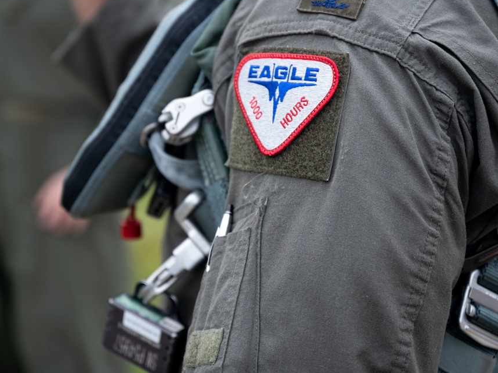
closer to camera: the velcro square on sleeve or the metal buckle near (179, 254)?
The velcro square on sleeve is nearer.
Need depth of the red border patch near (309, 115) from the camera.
The depth is 75.9cm.
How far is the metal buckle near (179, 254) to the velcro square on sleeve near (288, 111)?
Around 22.2cm.
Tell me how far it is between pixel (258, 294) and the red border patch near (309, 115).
Straight line: 14.2cm.
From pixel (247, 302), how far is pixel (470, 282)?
Estimated: 20.9cm.
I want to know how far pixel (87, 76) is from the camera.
120.6cm.
